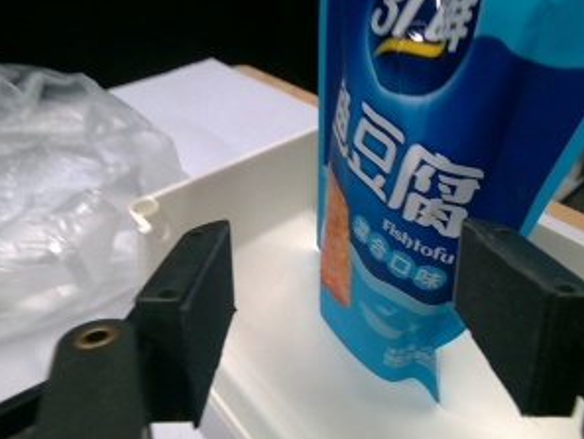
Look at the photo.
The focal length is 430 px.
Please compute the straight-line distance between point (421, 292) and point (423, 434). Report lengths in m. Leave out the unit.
0.097
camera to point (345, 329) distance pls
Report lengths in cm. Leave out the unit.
28.1
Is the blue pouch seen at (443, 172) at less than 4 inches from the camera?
No.
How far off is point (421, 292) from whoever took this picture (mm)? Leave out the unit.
208
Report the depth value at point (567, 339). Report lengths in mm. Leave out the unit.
68
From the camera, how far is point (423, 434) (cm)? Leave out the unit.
24.5
